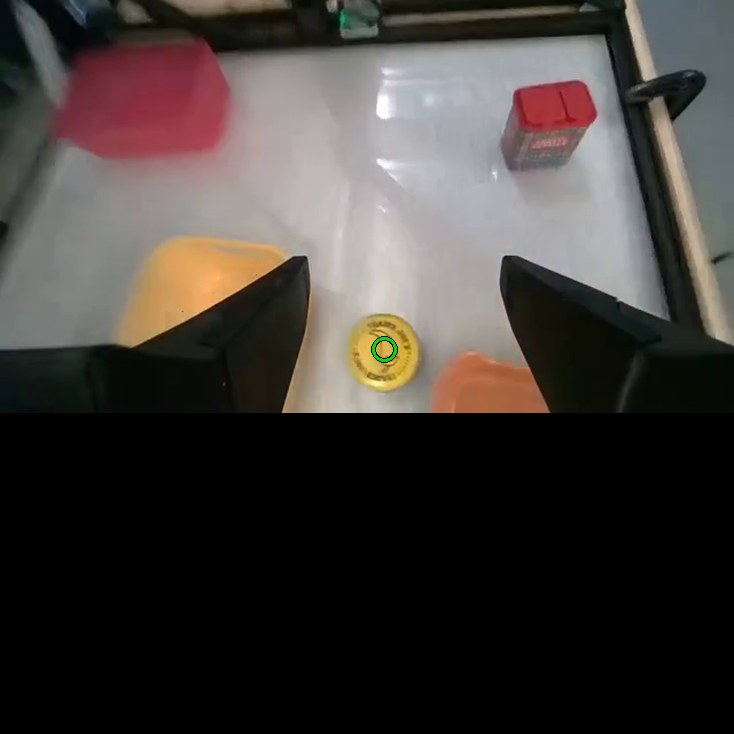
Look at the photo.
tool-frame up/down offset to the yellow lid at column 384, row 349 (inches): 5.1 down
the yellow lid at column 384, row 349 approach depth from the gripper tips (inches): 4.5
